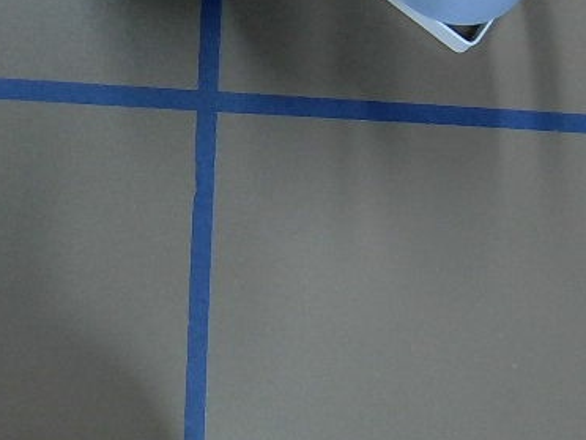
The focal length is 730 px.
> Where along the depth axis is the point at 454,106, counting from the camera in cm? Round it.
38 cm
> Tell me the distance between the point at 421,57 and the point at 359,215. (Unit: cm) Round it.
9 cm
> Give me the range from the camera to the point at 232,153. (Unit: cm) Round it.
36 cm
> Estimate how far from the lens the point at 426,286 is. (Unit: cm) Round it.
37 cm
